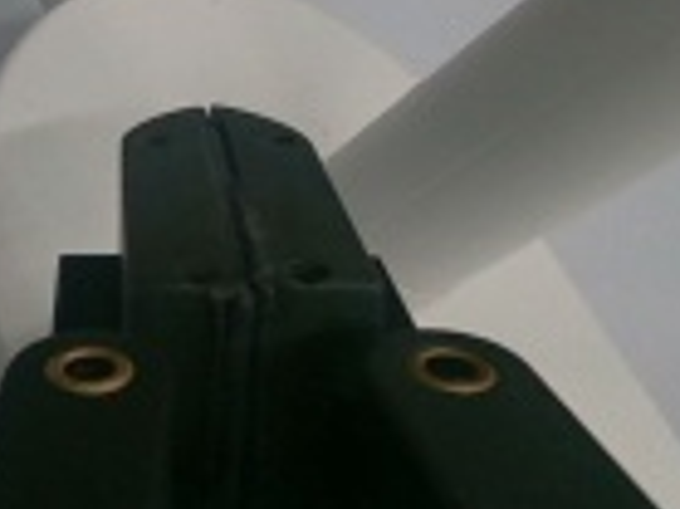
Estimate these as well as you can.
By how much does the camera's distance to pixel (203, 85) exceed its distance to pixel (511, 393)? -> The camera's distance to pixel (203, 85) is greater than its distance to pixel (511, 393) by 7.4 cm.
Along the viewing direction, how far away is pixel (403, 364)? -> Pixel (403, 364) lies at roughly 7.5 cm from the camera.
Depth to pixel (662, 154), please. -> The distance from the camera to pixel (662, 154) is 11.3 cm.
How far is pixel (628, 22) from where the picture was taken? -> Measured from the camera, pixel (628, 22) is 10.3 cm away.
